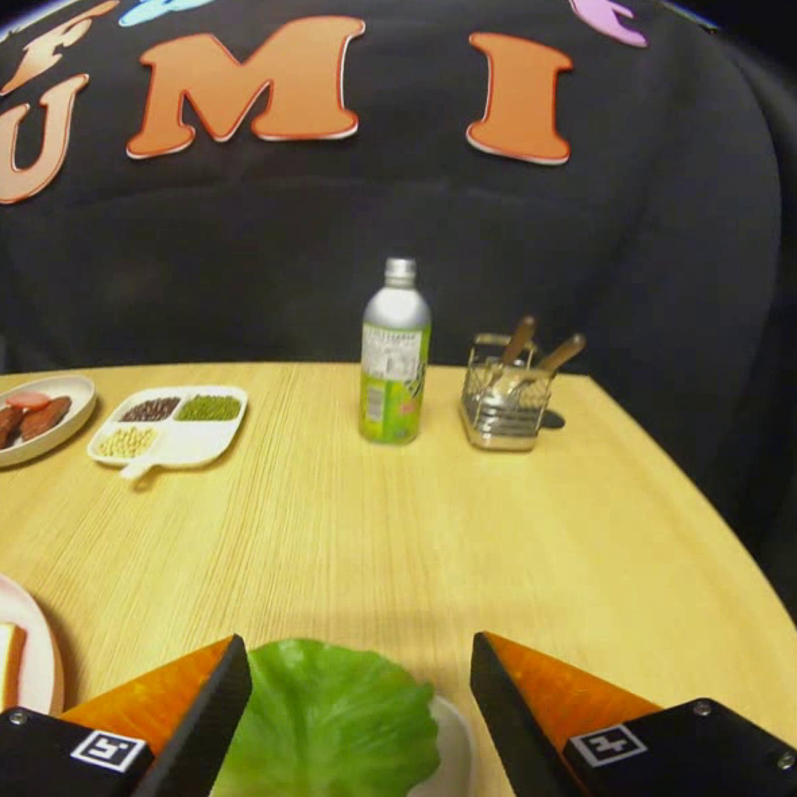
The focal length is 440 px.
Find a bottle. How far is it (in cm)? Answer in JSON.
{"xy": [394, 353], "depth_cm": 37.4}
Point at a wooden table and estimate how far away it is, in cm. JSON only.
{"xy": [324, 526], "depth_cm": 33.6}
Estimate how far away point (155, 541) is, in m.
0.31
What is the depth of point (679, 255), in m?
0.52
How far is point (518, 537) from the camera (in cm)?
33.0
